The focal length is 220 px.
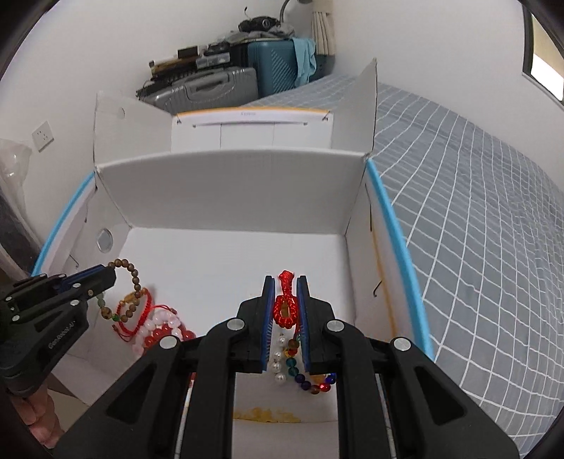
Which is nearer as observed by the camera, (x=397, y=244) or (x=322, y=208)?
(x=397, y=244)

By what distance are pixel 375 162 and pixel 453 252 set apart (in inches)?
10.06

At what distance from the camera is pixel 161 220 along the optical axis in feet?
0.890

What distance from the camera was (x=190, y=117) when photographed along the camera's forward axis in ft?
1.272

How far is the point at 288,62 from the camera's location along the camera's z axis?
29.40 inches

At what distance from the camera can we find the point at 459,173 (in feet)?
1.442

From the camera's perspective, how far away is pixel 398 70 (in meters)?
0.738

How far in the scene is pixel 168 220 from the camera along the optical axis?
27.0 centimetres

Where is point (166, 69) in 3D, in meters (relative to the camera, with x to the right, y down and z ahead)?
(-0.454, -0.602, 0.551)

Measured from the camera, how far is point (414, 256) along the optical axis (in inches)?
10.25

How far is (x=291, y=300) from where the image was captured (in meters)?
0.112

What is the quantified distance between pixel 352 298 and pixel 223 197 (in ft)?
0.601

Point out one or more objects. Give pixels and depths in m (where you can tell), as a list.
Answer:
- grey checked bed (475, 211)
- red string bracelet (135, 312)
- gold charm (284, 307): 0.109 m

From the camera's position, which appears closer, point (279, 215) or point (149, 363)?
point (149, 363)

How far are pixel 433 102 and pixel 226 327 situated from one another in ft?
3.672

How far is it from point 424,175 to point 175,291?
0.523 meters

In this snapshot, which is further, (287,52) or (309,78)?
(309,78)

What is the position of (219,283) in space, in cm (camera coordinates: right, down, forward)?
(-7.9, 6.0, 23.6)
